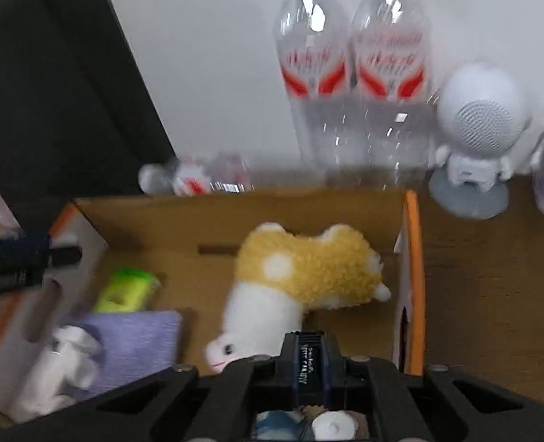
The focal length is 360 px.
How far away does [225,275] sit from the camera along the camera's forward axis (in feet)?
1.009

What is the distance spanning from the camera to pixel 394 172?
1.122 feet

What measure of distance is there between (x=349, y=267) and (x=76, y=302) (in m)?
0.276

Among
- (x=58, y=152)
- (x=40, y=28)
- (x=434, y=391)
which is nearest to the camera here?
(x=434, y=391)

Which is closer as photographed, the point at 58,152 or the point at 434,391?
the point at 434,391

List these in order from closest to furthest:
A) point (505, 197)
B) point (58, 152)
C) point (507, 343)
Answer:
point (507, 343) < point (505, 197) < point (58, 152)

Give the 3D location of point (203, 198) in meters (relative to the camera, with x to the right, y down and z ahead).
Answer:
(-0.055, -0.019, 0.285)

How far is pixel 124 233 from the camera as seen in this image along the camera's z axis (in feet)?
1.141

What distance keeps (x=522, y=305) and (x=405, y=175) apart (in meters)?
0.173

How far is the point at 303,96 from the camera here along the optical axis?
0.286 metres

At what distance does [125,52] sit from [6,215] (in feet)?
1.140

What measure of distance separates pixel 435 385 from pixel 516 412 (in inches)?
0.87

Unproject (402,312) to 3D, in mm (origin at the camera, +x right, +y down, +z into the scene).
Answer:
(80, 56, 205)

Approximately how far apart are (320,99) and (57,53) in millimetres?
244

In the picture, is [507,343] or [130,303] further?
[130,303]

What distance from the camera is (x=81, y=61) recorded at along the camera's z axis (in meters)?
0.289

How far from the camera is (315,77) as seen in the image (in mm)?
268

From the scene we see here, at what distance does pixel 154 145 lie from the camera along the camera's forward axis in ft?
1.344

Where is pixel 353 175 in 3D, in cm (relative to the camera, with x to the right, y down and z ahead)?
(8.0, -4.6, 34.8)

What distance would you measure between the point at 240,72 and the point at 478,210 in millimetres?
267

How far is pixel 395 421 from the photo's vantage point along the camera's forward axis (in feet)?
0.192

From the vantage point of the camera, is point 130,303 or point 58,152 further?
point 58,152

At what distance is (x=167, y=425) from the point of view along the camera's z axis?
0.211 ft
